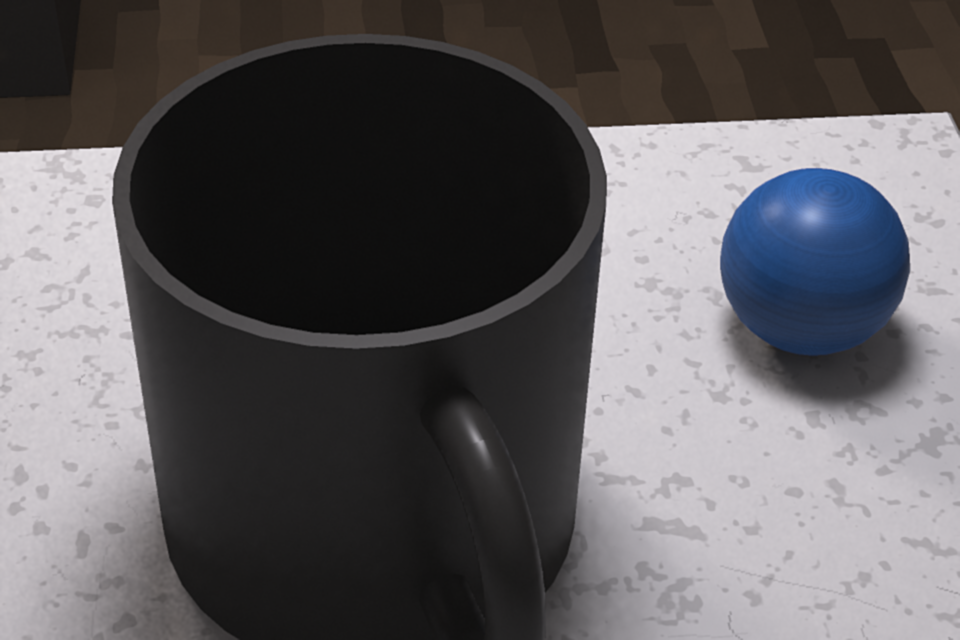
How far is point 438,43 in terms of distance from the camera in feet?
1.112

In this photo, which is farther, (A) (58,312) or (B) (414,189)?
(A) (58,312)

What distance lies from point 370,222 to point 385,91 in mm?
35

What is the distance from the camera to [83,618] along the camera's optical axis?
13.66 inches

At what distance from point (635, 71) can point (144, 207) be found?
1675mm

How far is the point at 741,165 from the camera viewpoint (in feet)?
1.500

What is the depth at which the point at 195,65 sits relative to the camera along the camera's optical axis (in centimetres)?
194.4

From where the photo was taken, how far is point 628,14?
6.692 ft

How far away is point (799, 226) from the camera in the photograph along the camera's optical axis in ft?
1.243

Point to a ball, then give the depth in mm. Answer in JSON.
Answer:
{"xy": [815, 261], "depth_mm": 377}

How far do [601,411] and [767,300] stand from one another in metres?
0.045

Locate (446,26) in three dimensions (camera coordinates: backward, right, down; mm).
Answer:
(-2012, -39, -340)

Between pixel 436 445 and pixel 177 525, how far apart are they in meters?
0.075

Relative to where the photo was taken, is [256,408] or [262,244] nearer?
[256,408]

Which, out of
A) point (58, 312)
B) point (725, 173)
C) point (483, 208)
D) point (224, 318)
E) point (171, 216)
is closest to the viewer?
point (224, 318)

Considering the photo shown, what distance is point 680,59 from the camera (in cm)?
197.7

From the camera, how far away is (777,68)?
196.9 centimetres

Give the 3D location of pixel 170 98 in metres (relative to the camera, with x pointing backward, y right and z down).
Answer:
(-0.324, -0.058, -0.041)
